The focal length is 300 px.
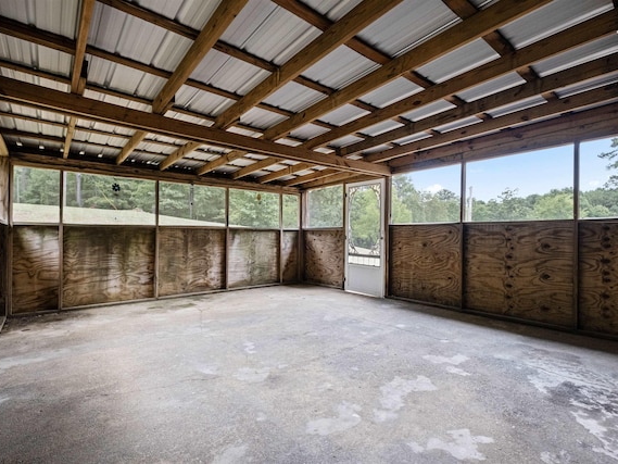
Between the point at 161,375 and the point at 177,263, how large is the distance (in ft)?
12.4

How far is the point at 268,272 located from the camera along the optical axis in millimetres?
7506

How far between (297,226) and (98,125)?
4799 mm

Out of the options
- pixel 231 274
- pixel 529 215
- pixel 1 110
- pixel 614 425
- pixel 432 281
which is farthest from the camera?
pixel 231 274

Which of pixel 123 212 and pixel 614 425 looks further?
pixel 123 212

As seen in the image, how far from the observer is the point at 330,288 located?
23.3 ft

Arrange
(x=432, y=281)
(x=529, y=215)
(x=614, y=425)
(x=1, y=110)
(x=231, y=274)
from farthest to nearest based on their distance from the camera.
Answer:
(x=231, y=274) > (x=432, y=281) > (x=529, y=215) > (x=1, y=110) > (x=614, y=425)

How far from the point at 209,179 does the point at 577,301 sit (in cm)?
646

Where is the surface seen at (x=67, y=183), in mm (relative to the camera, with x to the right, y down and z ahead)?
(-4010, -812, 5081)

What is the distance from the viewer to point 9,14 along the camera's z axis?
2049 mm

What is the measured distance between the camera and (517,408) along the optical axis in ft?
6.90

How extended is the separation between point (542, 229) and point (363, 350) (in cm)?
299

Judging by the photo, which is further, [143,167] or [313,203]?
[313,203]

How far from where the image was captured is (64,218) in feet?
16.4

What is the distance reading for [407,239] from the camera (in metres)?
5.63

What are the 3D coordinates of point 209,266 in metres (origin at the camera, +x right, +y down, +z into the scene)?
(-2.15, 0.75, 6.55)

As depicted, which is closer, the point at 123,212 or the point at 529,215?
the point at 529,215

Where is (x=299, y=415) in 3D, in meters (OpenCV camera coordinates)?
(-0.06, 1.24, 2.03)

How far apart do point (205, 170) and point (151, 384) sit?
14.0 feet

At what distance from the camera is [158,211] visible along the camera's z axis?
19.1 feet

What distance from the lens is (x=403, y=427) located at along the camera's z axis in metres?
1.90

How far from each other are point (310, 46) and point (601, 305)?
4371mm

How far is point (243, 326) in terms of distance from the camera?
4.05 metres
